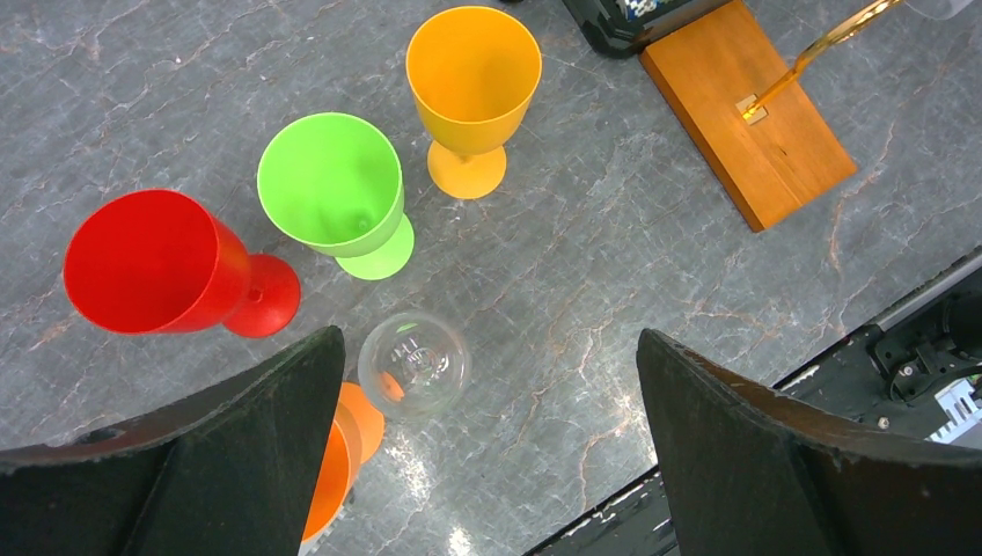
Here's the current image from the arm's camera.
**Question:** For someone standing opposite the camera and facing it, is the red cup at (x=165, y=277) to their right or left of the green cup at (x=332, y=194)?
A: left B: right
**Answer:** B: right

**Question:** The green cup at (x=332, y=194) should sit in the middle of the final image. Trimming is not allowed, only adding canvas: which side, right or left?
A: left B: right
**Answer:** A: left

